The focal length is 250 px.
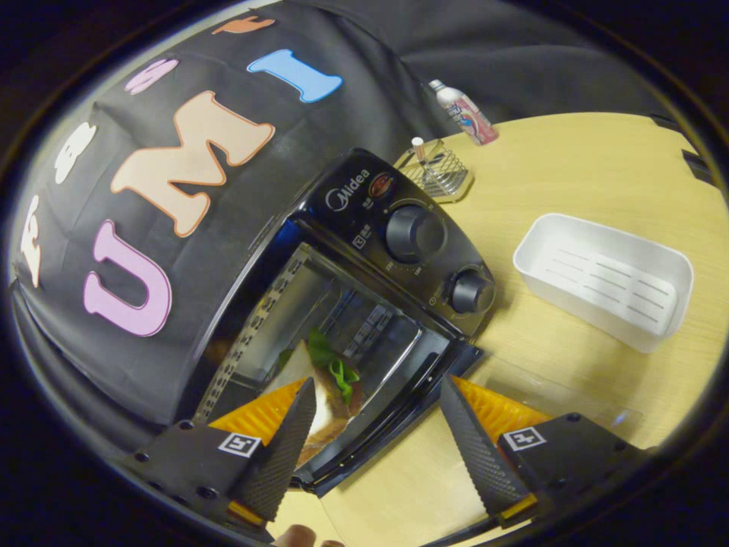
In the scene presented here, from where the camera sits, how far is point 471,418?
0.079m

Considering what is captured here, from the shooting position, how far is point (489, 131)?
0.382m

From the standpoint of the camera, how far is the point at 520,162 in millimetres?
299

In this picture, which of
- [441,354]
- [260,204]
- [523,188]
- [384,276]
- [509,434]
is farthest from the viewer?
[260,204]

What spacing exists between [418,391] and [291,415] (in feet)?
0.350

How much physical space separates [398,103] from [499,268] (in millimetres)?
758

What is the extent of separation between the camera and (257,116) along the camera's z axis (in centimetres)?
46.5

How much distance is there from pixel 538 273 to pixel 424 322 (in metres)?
0.117

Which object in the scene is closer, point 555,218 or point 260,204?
point 555,218

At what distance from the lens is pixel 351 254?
0.124 metres

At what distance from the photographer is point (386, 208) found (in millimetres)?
129

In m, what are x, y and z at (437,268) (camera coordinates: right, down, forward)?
(0.045, -0.004, 0.148)

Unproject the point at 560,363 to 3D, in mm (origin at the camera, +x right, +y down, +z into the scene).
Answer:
(135, 71, 122)

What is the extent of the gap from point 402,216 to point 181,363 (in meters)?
0.708

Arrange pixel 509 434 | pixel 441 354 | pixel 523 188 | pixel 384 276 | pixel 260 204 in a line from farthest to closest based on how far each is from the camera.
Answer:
pixel 260 204, pixel 523 188, pixel 441 354, pixel 384 276, pixel 509 434

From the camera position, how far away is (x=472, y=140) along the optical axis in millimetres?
431

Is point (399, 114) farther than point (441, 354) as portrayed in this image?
Yes

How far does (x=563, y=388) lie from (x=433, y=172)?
1.151 ft

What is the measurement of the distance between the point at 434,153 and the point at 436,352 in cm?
31.6

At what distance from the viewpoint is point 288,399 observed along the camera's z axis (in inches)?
4.03

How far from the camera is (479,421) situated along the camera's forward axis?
2.99 inches

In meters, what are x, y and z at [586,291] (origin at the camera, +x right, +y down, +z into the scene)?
(0.168, 0.013, 0.132)
